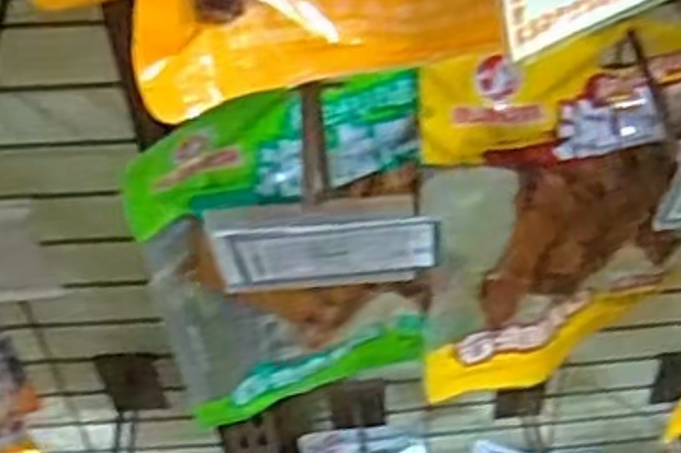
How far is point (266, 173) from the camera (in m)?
0.491
